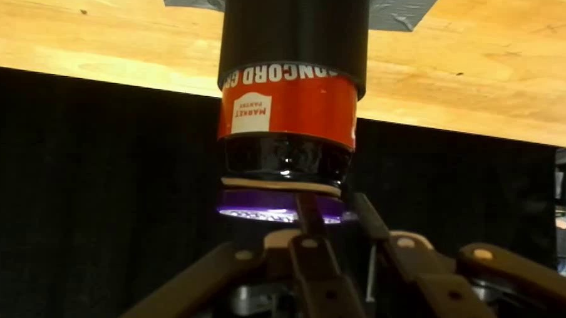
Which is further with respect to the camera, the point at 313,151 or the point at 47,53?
the point at 47,53

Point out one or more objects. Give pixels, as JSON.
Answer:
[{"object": "tan elastic", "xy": [278, 185]}]

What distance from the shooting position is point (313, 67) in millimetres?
202

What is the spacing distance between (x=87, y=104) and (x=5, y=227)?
207 millimetres

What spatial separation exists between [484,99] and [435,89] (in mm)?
54

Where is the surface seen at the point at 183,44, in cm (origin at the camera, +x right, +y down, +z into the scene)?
(-8.0, -9.1, 36.1)

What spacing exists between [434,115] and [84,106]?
48.3cm

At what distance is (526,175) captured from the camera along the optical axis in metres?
0.834

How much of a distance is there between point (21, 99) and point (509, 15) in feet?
2.053

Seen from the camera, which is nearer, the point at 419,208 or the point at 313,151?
the point at 313,151

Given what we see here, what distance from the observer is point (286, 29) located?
8.07 inches

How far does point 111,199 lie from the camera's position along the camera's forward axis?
0.652 meters

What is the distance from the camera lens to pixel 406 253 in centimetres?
12.3

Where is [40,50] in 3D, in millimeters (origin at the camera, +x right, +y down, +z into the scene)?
(-212, -95, 387)

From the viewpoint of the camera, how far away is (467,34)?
12.62 inches

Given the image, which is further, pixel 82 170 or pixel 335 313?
pixel 82 170

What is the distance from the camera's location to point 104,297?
629mm

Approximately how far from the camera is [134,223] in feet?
2.152
